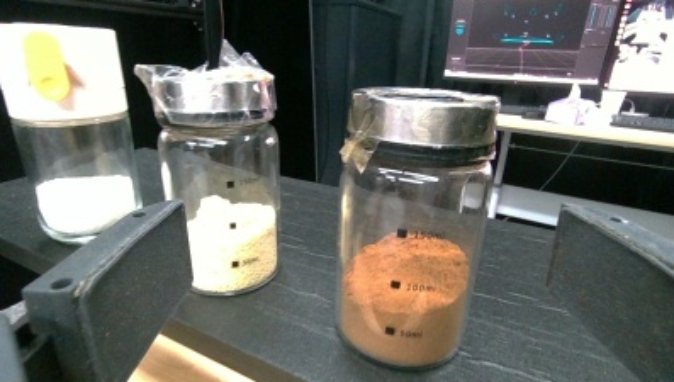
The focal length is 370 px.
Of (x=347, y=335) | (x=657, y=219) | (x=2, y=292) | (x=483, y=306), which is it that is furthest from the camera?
(x=657, y=219)

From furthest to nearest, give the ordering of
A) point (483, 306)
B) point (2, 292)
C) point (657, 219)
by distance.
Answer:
point (657, 219)
point (2, 292)
point (483, 306)

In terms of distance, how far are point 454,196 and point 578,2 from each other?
1715 millimetres

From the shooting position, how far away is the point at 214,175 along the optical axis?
167mm

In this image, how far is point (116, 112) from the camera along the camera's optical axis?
8.62 inches

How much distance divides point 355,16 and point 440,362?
58.22 inches

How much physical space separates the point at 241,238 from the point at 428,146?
4.16 inches

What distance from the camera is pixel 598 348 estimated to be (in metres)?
0.17

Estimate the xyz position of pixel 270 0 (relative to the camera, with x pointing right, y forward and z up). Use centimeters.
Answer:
(-24.3, 133.7, 69.8)

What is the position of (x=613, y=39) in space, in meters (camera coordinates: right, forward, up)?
(1.052, 1.392, 0.575)

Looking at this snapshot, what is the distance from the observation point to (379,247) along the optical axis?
133 millimetres

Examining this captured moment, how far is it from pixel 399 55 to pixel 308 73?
0.80 meters

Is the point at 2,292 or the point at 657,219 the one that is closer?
the point at 2,292

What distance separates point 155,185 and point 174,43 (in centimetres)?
116.3

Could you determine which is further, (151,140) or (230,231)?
(151,140)

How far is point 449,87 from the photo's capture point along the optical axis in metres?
1.95

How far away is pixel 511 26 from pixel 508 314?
1641 mm

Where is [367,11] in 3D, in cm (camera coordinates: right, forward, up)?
(12.7, 151.5, 74.6)

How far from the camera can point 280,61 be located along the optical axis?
1.41 meters

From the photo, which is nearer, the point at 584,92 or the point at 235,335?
the point at 235,335

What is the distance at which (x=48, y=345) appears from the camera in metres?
0.06

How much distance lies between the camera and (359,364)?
0.15 meters

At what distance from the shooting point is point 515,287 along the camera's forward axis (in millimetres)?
207
